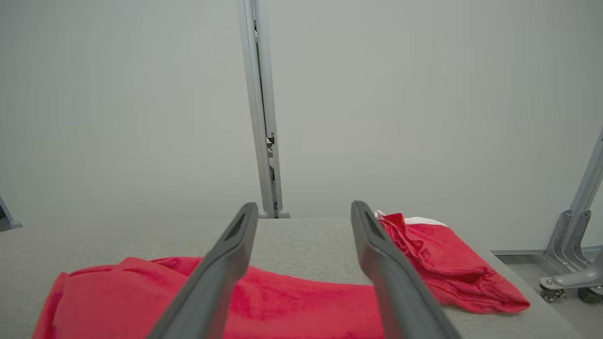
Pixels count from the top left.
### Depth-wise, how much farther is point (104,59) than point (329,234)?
8.3 in

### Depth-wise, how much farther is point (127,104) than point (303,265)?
13.1 in

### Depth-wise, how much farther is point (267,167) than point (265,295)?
18.4 in

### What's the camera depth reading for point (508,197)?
28.5 in

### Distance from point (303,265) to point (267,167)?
17.0 in

